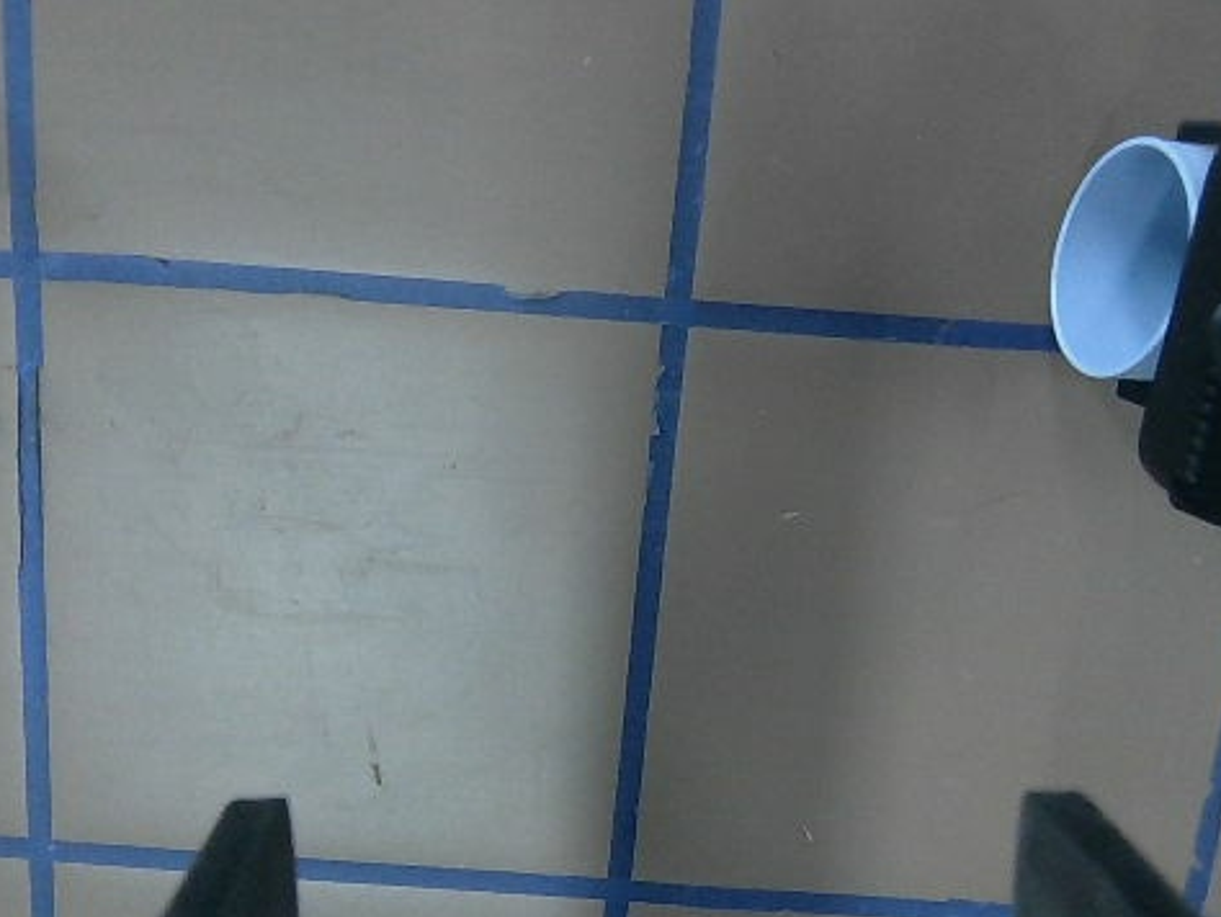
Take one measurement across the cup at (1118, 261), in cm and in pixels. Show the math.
Real size ≈ 8.0 cm
Edges: (1088, 375), (1152, 137)
Apparent size = sqrt((1152 - 1088)^2 + (375 - 137)^2) = 246 px
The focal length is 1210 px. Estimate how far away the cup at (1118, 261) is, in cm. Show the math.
Distance from the camera = focal length * real size / apparent size = 1210 * 8.0 / 246 = 39.3 cm
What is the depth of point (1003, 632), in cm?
47.5
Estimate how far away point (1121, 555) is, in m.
0.468
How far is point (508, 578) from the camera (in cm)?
47.1
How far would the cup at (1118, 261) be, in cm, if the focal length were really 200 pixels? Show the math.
Distance from the camera = focal length * real size / apparent size = 200 * 8.0 / 246 = 6.5 cm
